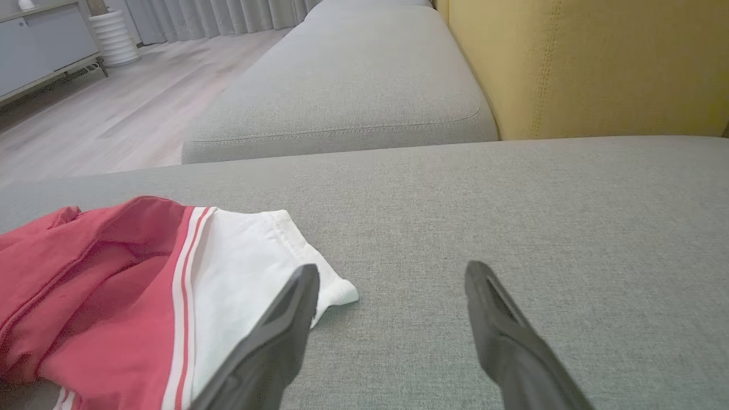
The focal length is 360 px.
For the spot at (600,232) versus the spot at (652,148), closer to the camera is the spot at (600,232).
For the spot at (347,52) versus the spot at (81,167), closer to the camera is the spot at (347,52).
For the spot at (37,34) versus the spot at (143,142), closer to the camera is the spot at (143,142).
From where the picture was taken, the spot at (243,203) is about 36 cm away.
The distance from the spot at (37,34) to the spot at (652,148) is 316 cm.
